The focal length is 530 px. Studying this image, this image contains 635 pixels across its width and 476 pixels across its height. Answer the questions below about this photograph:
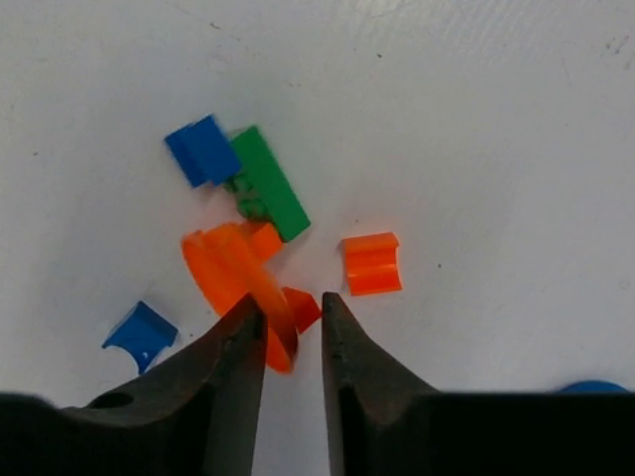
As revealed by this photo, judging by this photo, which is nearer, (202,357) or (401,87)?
(202,357)

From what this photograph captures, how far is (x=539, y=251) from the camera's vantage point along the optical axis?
16.7cm

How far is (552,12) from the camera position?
0.471 ft

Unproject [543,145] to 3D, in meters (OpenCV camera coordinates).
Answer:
(0.067, -0.027, 0.156)

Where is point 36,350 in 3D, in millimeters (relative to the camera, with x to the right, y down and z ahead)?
(-92, 37, 169)

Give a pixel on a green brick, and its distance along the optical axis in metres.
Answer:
(273, 193), 0.147 metres

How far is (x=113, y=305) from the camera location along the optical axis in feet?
0.54

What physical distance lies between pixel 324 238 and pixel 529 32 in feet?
0.27

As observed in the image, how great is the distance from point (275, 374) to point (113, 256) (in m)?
0.07

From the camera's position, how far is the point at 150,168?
0.496 ft

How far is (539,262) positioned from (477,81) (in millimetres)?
61

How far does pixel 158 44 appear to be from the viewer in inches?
5.53

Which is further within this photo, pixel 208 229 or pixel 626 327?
pixel 626 327

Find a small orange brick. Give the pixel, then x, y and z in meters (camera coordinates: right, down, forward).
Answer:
[371,263], at (0.016, 0.008, 0.159)

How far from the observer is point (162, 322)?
166 mm

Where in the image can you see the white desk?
[541, 79]

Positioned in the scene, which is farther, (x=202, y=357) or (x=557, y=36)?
(x=557, y=36)

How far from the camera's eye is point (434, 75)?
0.15m

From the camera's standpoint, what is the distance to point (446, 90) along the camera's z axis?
149mm

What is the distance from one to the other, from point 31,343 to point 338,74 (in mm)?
129

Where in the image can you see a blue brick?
(202, 149)
